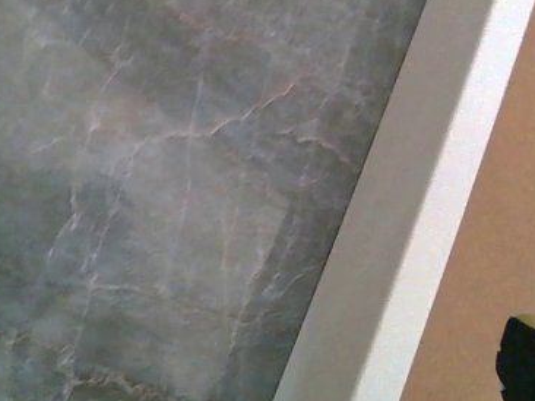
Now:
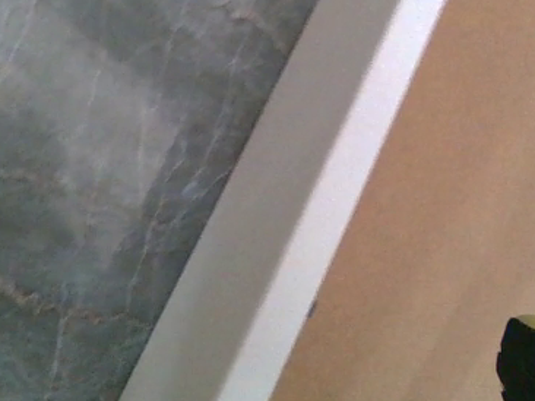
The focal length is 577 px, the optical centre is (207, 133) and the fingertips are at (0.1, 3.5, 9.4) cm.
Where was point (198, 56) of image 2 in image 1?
[269, 178]
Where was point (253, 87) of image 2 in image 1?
[321, 197]
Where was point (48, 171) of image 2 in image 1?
[149, 283]
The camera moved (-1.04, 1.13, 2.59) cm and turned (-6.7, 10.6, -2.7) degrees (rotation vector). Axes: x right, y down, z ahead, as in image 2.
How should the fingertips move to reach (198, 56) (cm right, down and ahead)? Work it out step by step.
Match in image 1: (269, 178)
Lens distortion: small
Corrected for the turn = (269, 178) rotated by (6.7, -10.6, 2.7) degrees = (161, 111)
Shift in y = 111 - 56 = 55 px
Pixels from centre = 111 - 133 = -22 px
Depth = (focal length * move down - pixels from centre * move ahead) / shift = (577 * 1.13 - (-22) * 2.59) / 55 = (652.01 - (-56.98)) / 55 = 708.99 / 55 = 12.9 cm
Right of the camera = (x - centre x) * depth / focal length = (198 - 207) * 12.9 / 577 = -0.2 cm
Down from the camera = (y - centre y) * depth / focal length = (56 - 133) * 12.9 / 577 = -1.7 cm
From the fingertips = (right, down, depth) - fingertips = (-0.2, -1.7, 12.9) - (0.1, 3.5, 9.4) = (-0.3, -5.2, 3.5) cm
Between the fingers? no
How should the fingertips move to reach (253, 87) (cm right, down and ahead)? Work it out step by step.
Match in image 1: (321, 197)
Lens distortion: small
Corrected for the turn = (321, 197) rotated by (6.7, -10.6, 2.7) degrees = (211, 131)
Shift in y = 131 - 87 = 44 px
Pixels from centre = 131 - 133 = -2 px
Depth = (focal length * move down - pixels from centre * move ahead) / shift = (577 * 1.13 - (-2) * 2.59) / 44 = (652.01 - (-5.18)) / 44 = 657.19 / 44 = 14.9 cm
Right of the camera = (x - centre x) * depth / focal length = (253 - 207) * 14.9 / 577 = 1.2 cm
Down from the camera = (y - centre y) * depth / focal length = (87 - 133) * 14.9 / 577 = -1.2 cm
From the fingertips = (right, down, depth) - fingertips = (1.2, -1.2, 14.9) - (0.1, 3.5, 9.4) = (1.1, -4.7, 5.5) cm
Between the fingers? no
